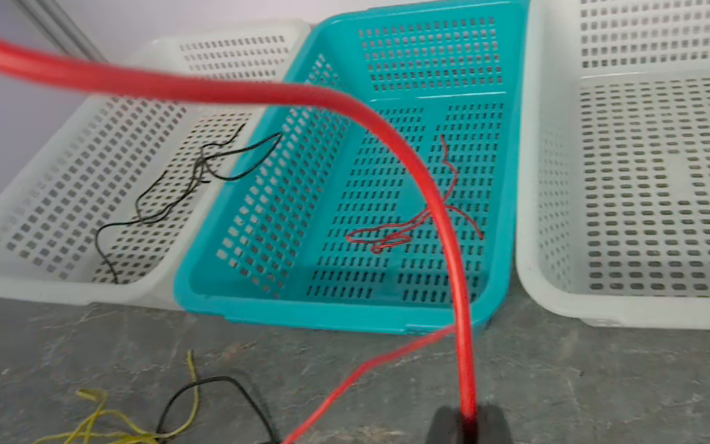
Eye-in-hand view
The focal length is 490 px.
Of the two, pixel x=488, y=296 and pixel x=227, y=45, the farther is pixel x=227, y=45.
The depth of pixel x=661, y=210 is 38.8 cm.
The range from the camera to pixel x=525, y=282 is 30.3 cm.
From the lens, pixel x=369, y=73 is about 60.5 cm away.
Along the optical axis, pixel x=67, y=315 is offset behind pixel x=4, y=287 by 11.6 cm.
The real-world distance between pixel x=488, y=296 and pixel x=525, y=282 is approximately 2.5 cm.
